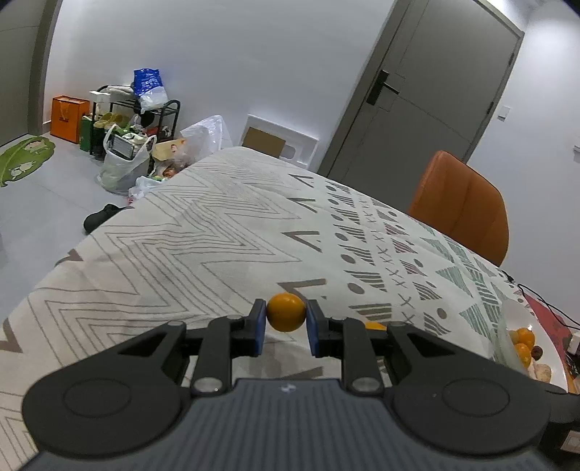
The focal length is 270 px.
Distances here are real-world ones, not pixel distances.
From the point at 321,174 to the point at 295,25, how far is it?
0.962 m

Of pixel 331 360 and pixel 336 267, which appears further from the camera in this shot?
pixel 336 267

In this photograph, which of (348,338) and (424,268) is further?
(424,268)

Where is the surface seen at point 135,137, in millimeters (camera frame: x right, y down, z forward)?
(-865, -596, 1272)

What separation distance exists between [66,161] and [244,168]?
1.855 metres

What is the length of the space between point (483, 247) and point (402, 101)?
1.055 metres

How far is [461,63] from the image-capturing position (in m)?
1.131

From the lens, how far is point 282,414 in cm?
5.0

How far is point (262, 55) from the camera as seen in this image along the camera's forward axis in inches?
51.35

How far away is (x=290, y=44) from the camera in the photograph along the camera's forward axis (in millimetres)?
1250

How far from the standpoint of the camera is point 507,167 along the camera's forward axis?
3.542 ft

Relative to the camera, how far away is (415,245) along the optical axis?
38.6 centimetres

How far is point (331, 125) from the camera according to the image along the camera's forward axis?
1.503 metres

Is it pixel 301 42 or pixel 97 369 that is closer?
pixel 97 369

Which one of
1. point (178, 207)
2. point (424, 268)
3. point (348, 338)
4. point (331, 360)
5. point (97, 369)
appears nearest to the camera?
point (97, 369)

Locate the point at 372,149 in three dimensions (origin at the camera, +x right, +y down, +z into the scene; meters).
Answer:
(0.523, -0.573, 1.544)

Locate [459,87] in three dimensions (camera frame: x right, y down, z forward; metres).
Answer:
(1.072, -0.966, 1.223)

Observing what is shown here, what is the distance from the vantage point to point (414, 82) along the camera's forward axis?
1.273 metres

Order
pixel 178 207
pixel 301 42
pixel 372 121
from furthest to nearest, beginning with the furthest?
pixel 372 121 > pixel 301 42 > pixel 178 207

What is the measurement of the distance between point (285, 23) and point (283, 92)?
453 millimetres

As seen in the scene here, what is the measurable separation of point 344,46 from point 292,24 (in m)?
0.327

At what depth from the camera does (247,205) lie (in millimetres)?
303

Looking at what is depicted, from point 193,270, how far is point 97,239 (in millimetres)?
88
